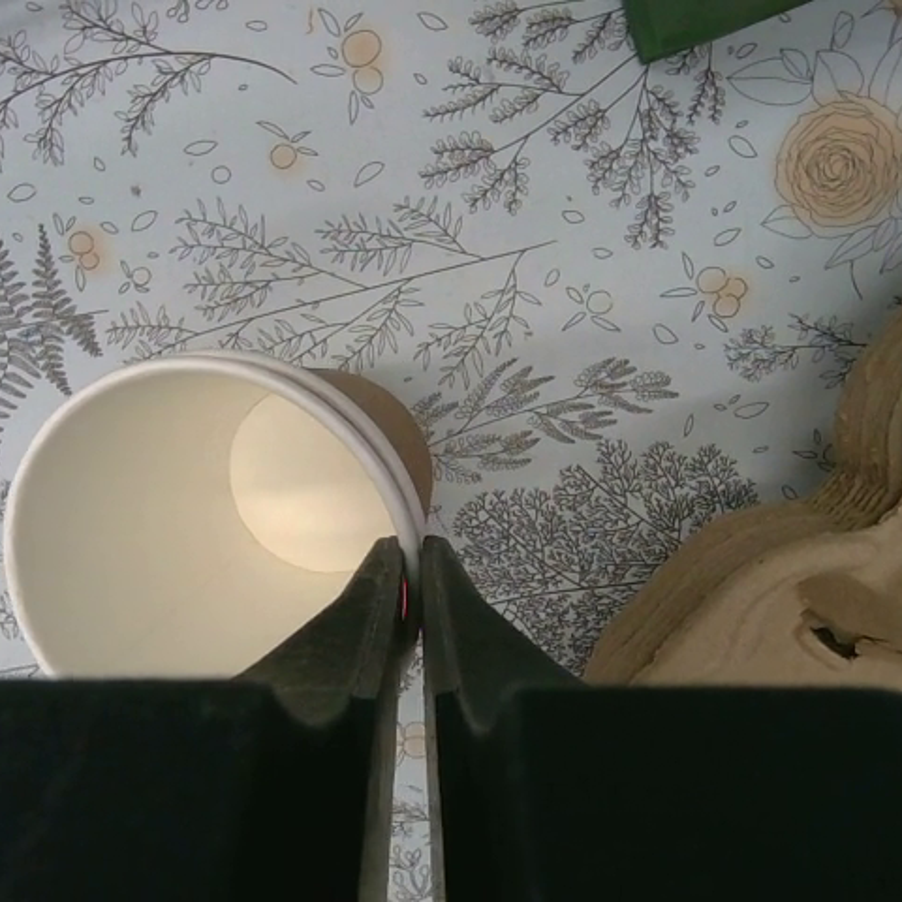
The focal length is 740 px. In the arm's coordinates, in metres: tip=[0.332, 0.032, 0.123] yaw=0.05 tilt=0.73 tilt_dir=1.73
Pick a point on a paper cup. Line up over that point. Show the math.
Paper cup: pixel (203, 497)
Spot straight below the gripper: (447, 466)
Error right in the picture ~ -0.067 m
Error up in the picture ~ -0.002 m
Picture right, in the arm's axes = (cos(yaw), sin(yaw)) = (cos(0.05), sin(0.05)) = (0.999, 0.050)
Picture up, in the arm's axes = (-sin(yaw), cos(yaw)) = (-0.050, 0.999)
Move = error right * picture right + error up * picture up = -0.067 * (0.999, 0.050) + (-0.002) * (-0.050, 0.999) = (-0.067, -0.005) m
Goal = tip + move = (0.332, 0.032) + (-0.067, -0.005) = (0.265, 0.027) m
Distance to move = sqrt((-0.067)**2 + (-0.005)**2) = 0.067 m
Lined up already (within 0.02 m)? 0.067 >= 0.02, so no
